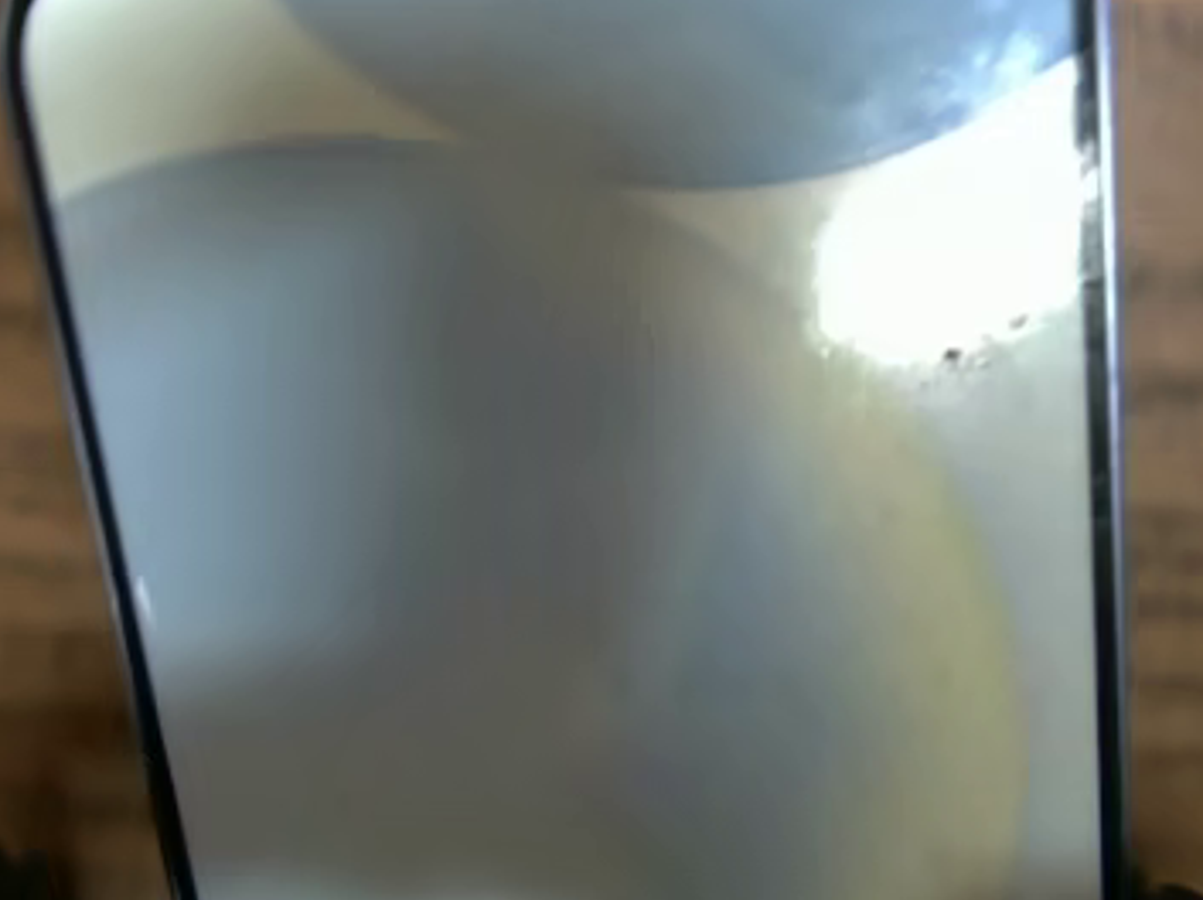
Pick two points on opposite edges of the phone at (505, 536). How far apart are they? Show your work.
Real span ≈ 8.3 cm
Endpoints: (100, 542), (1116, 527)
Span in the image = √((1116 - 100)² + (542 - 527)²) = 1016 px
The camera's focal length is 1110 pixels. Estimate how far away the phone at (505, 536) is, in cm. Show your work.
Distance from the camera = focal length × real span / span in the image = 1110 × 8.3 / 1016 = 9.1 cm
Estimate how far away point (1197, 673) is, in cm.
9.2
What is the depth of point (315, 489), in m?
0.089
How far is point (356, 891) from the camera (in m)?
0.097
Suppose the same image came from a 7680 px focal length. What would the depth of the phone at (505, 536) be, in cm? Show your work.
Distance from the camera = focal length × real span / span in the image = 7680 × 8.3 / 1016 = 62.7 cm
